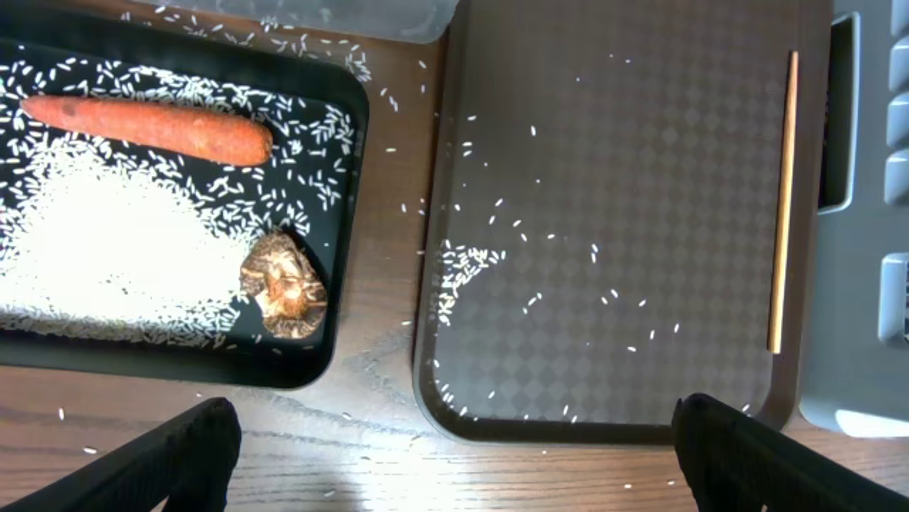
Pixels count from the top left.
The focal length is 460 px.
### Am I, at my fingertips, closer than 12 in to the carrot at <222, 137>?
yep

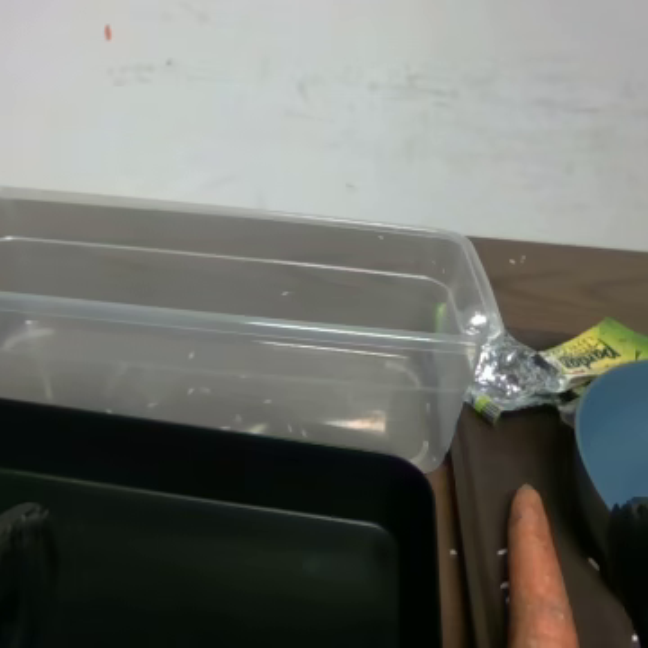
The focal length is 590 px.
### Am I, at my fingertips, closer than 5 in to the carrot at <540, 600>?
nope

